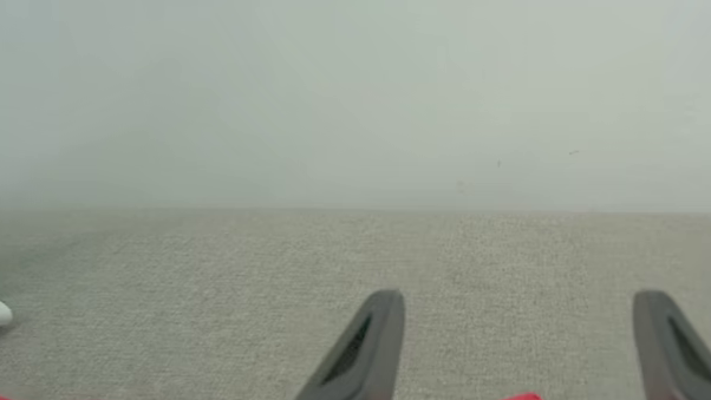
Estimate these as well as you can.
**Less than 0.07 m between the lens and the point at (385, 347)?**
nope

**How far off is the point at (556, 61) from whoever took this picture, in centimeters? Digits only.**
48.8

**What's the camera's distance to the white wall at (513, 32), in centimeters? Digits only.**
48.9

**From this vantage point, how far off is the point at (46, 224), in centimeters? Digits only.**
47.0

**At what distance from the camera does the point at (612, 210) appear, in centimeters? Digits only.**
52.7

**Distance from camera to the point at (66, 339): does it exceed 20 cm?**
yep

